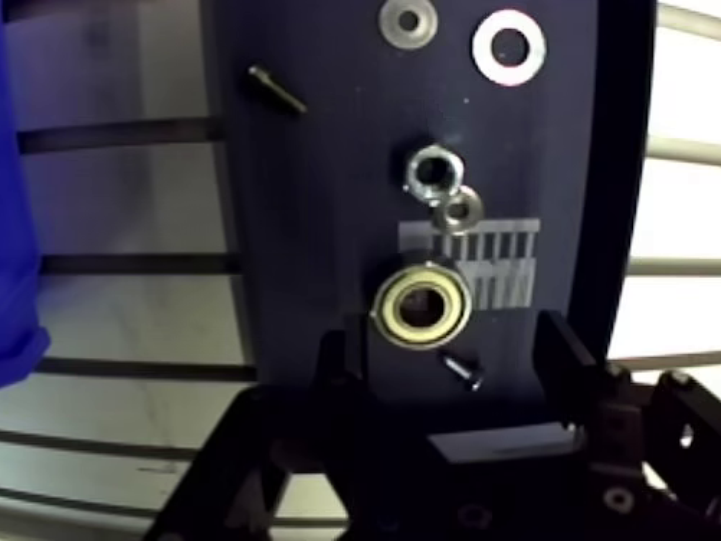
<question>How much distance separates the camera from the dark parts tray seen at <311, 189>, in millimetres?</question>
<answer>The range from the camera to the dark parts tray seen at <311, 189> is 179 mm.</answer>
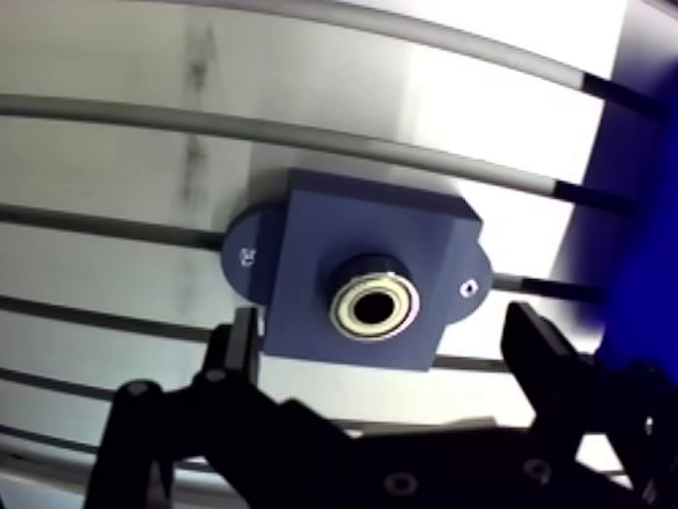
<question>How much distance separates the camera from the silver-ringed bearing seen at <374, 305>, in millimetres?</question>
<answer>The range from the camera to the silver-ringed bearing seen at <374, 305> is 201 mm.</answer>
